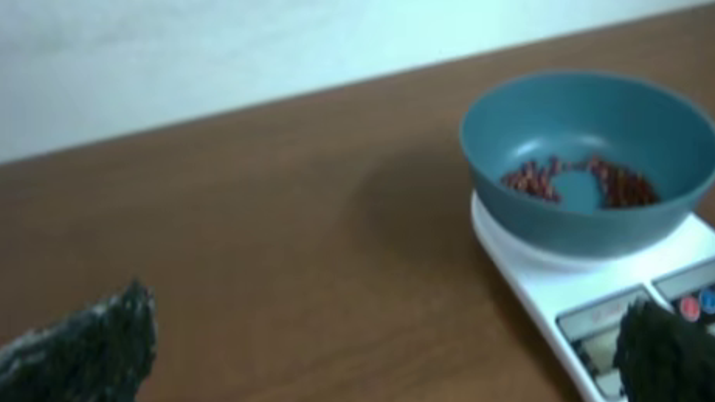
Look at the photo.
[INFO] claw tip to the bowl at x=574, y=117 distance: 0.365 metres
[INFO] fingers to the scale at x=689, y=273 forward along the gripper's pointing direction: 0.189 metres
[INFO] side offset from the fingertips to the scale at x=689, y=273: 0.195 metres right
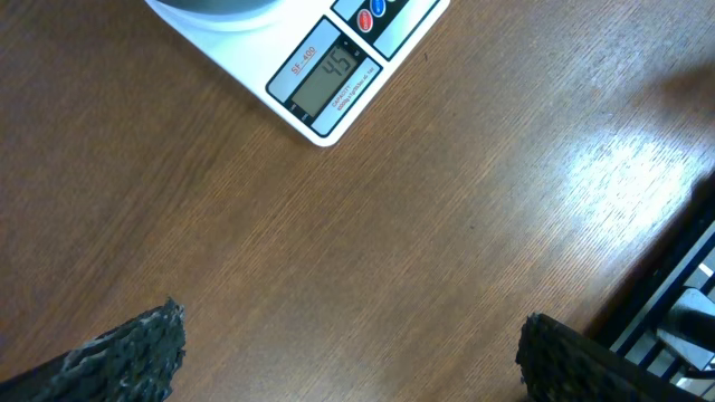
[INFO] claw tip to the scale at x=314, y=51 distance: 0.215 metres
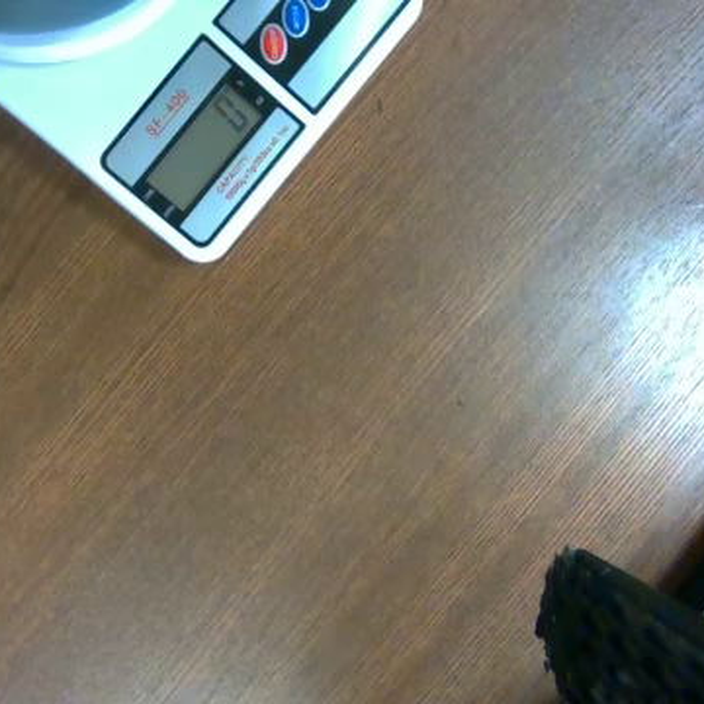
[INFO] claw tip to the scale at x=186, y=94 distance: 0.215 metres
